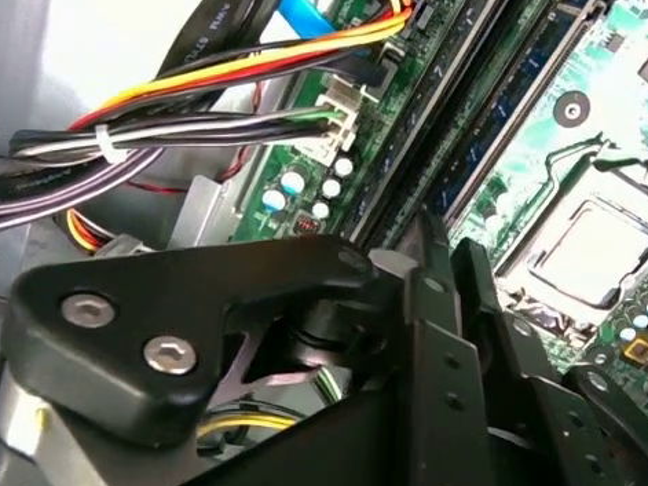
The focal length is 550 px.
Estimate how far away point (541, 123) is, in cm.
17.9
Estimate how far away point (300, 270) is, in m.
0.10
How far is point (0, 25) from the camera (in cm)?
18.1
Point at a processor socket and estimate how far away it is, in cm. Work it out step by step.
Location: (599, 238)
Endpoints: (541, 306), (643, 186)
Size in pixels = √((643 − 541)² + (306 − 186)²) = 157 px
Actual size ≈ 5.6 cm
Depth = focal length × actual size / size in pixels = 550 × 5.6 / 157 = 19.6 cm
